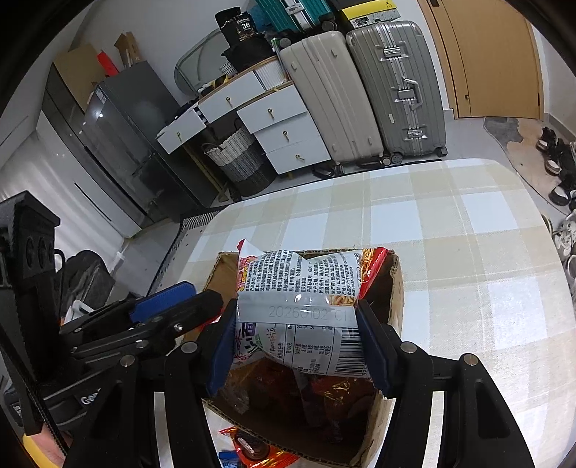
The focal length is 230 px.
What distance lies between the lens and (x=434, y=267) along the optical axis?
242mm

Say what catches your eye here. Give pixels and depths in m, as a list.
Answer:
- noodle bag (302,288): 0.108 m

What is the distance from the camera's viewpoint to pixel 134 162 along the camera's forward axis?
1.70m

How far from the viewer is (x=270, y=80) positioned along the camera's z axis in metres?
1.09

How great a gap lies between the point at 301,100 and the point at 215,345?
1.38 m

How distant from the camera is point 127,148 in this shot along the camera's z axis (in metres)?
1.58

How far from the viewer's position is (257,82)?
107.7 centimetres

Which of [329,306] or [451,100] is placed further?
[451,100]

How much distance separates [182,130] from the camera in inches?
53.12

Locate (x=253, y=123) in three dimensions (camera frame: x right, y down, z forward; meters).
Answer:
(-0.228, -0.727, 1.337)

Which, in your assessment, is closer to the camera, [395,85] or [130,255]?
[395,85]

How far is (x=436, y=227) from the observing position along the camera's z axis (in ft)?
0.91

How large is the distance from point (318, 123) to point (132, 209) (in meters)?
2.51

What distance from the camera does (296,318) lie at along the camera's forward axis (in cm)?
10.1

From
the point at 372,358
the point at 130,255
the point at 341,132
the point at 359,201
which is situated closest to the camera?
the point at 372,358

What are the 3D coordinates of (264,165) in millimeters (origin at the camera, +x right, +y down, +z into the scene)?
(-185, -538, 1717)

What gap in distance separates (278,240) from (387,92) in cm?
118.7

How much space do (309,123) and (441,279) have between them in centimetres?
130.9
